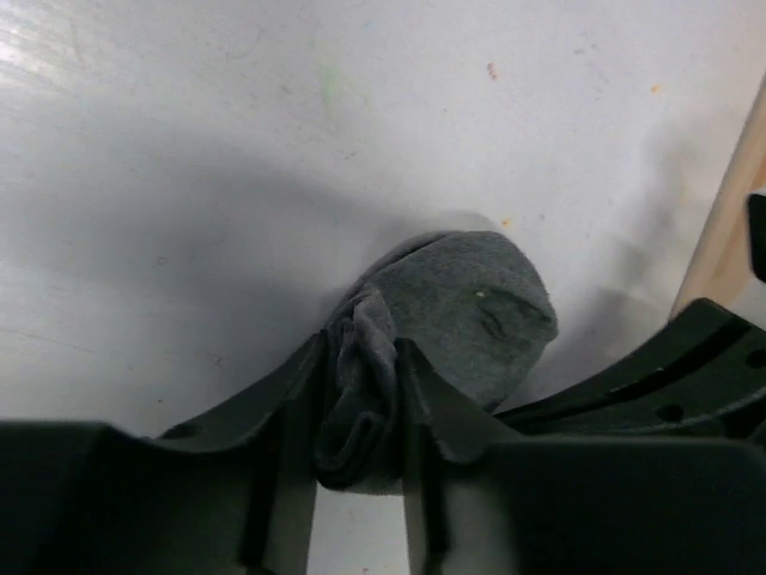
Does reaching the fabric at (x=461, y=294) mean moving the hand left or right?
Right
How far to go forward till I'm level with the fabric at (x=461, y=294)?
Approx. 2.3 cm
